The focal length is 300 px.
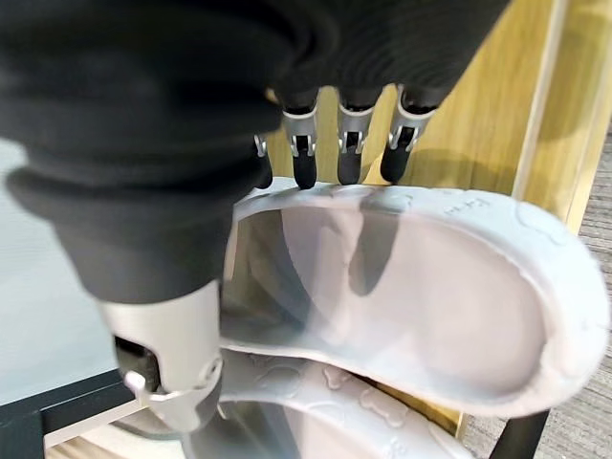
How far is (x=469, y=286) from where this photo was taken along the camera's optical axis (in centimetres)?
11.9

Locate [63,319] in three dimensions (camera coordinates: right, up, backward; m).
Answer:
(-0.153, -0.051, -0.199)

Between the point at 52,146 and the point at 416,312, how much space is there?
13.9cm

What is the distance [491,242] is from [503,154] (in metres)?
0.047

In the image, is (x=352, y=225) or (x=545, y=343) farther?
(x=352, y=225)

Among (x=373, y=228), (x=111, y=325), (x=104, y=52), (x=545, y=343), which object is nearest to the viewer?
(x=104, y=52)

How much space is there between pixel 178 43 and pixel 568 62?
0.138m

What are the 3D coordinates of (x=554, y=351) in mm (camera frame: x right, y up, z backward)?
(84, -35, -96)

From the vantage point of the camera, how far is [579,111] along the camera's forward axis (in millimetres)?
106

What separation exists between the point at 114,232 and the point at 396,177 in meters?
0.124

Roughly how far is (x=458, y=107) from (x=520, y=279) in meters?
0.079

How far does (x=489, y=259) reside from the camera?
0.361 ft

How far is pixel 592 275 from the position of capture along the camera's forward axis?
9.3 centimetres

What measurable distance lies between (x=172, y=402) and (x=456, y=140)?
0.484ft

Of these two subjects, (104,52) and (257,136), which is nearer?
(104,52)

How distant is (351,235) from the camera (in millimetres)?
142

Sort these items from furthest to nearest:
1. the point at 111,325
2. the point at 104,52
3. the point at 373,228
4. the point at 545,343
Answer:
the point at 373,228 > the point at 545,343 > the point at 111,325 > the point at 104,52

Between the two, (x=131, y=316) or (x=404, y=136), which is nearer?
(x=131, y=316)

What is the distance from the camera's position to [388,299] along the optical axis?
0.475 feet

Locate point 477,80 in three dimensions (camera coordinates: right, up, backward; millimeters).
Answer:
(78, 69, -127)

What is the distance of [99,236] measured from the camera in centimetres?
5.1

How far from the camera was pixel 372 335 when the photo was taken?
15.2 centimetres

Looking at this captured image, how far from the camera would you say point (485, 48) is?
0.406 ft
